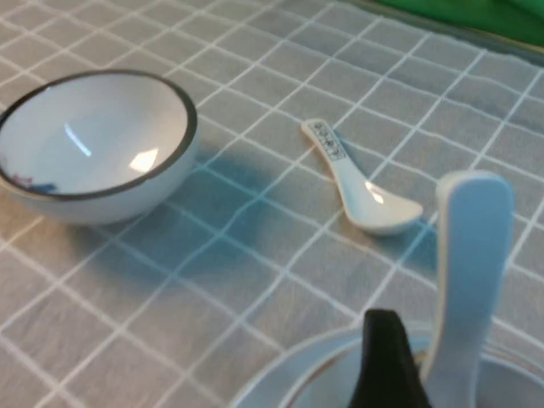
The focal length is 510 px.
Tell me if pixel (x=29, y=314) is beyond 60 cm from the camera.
No
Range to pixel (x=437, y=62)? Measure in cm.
I'd say 40.9 cm.
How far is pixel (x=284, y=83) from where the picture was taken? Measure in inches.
15.9 in or so.
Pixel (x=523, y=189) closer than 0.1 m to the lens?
No
